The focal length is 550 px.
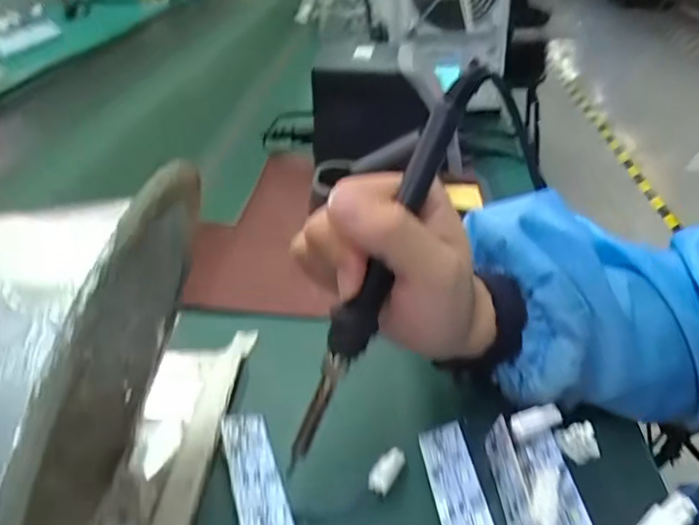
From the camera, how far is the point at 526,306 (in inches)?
11.44

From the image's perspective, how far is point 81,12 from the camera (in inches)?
68.26

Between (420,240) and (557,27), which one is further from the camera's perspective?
(557,27)

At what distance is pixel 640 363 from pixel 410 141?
0.861ft

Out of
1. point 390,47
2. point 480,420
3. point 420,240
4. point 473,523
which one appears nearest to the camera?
point 420,240

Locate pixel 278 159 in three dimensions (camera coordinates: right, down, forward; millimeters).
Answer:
(-74, -109, 586)

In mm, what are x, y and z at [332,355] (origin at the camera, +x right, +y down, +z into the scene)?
(-8, 43, 252)

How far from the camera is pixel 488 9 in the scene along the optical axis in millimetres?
641

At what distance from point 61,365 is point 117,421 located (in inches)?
6.21

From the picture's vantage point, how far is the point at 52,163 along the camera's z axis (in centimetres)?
134.1

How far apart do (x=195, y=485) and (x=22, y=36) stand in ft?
4.219

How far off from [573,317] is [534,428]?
63mm

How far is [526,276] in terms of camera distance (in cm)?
28.0

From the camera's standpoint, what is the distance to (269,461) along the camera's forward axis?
293 millimetres

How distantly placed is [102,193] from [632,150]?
2.275 metres

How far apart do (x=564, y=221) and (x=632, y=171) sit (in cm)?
226.7

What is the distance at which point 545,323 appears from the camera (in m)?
0.286

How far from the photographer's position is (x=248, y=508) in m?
0.262

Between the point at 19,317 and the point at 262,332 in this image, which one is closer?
the point at 19,317

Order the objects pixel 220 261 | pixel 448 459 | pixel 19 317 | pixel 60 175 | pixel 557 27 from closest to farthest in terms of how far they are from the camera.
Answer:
pixel 19 317 < pixel 448 459 < pixel 220 261 < pixel 60 175 < pixel 557 27

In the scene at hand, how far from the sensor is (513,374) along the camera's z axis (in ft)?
0.994

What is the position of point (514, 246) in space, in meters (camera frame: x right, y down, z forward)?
(0.086, -0.008, 0.282)

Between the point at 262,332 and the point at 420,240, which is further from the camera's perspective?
the point at 262,332
